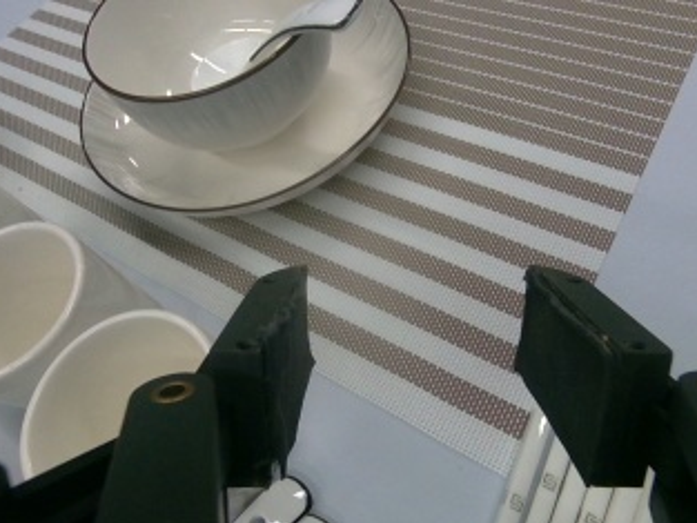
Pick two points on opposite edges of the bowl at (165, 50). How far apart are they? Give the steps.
Actual span ≈ 10.1 cm
Edge pixels: (92, 75), (321, 75)
Span in pixels = 321 - 92 = 229 px
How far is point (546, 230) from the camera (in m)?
0.221
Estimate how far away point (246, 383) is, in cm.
7.1
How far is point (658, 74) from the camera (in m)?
0.253
